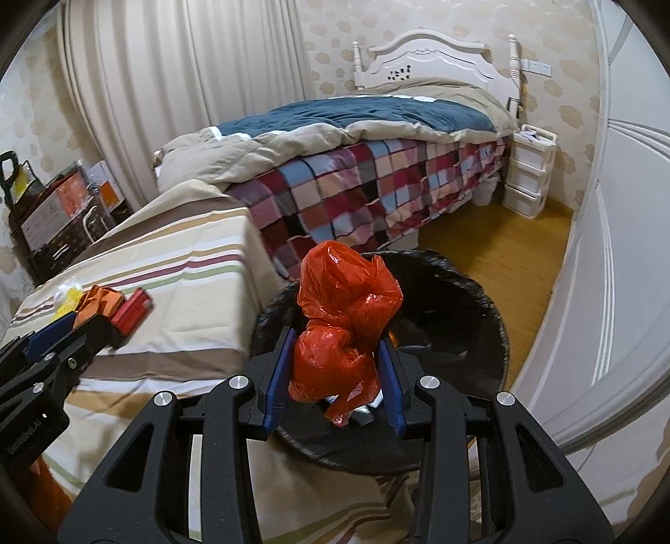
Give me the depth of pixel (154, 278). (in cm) 25.2 centimetres, roughly.
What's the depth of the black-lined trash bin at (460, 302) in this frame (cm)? Around 29.1 centimetres.
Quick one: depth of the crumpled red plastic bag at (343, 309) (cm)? I'd say 10.7 centimetres.
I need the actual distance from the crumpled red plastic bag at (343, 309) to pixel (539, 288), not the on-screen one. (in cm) They're about 122.8 centimetres apart.
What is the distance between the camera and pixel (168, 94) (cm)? It's about 127.5 centimetres away.
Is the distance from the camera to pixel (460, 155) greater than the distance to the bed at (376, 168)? yes
